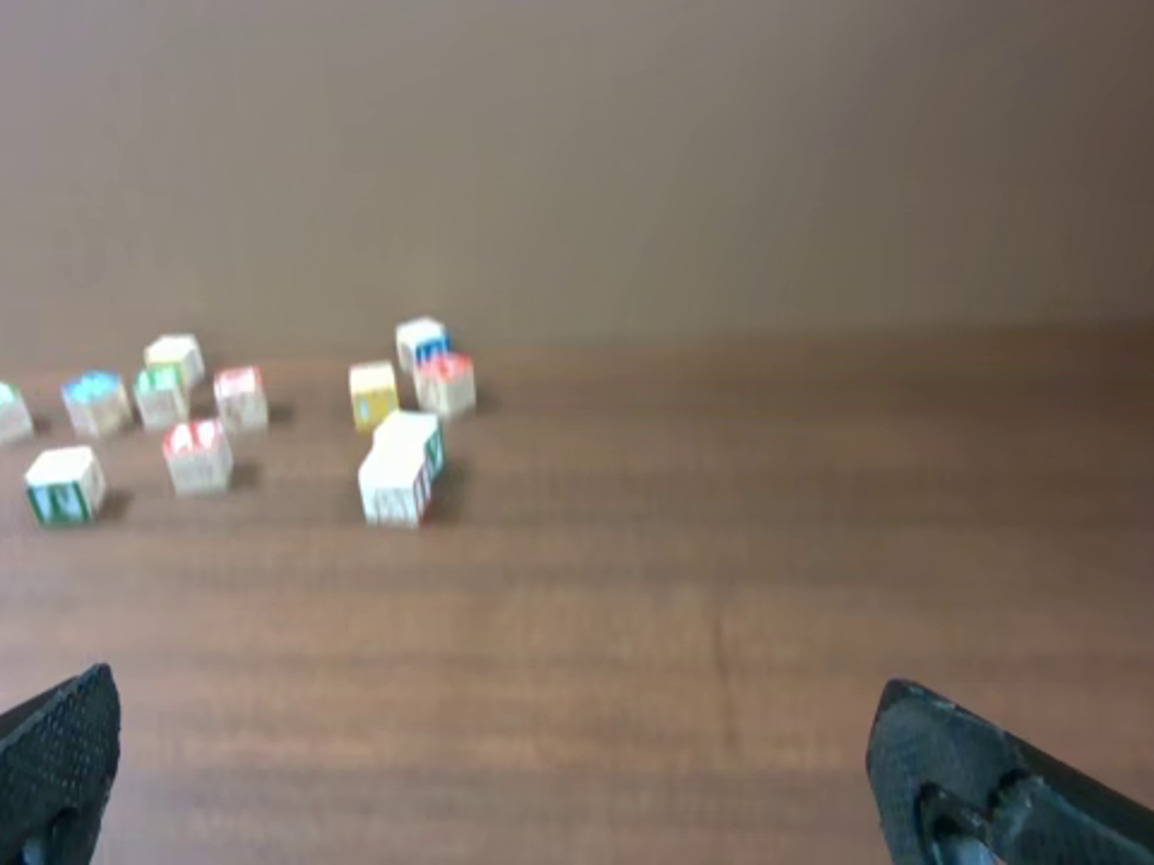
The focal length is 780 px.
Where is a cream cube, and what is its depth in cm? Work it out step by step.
Position in the image: (200, 460)
Opposite edges: (195, 424), (201, 491)
Span in the image = sqrt((201 - 195)^2 + (491 - 424)^2) = 67 px
Physical span: about 4.0 cm
Distance from the camera = focal length * physical span / span in the image = 780 * 4.0 / 67 = 46.6 cm
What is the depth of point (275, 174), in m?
0.564
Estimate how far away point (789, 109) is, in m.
0.522
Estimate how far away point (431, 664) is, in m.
0.330
